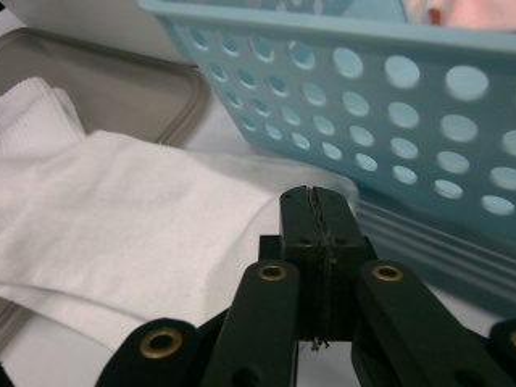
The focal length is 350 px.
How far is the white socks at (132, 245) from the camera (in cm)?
16.4
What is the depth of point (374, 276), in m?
0.07
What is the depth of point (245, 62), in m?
0.12
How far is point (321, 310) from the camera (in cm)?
7.9
